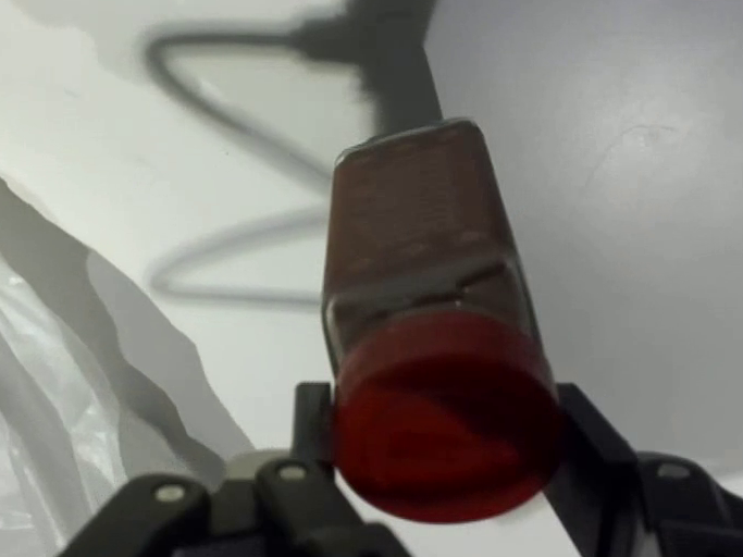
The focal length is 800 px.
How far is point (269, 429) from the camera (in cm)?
34.4
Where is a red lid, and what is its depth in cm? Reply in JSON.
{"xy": [446, 420], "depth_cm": 15.2}
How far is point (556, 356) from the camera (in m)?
0.309
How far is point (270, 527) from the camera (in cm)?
11.7
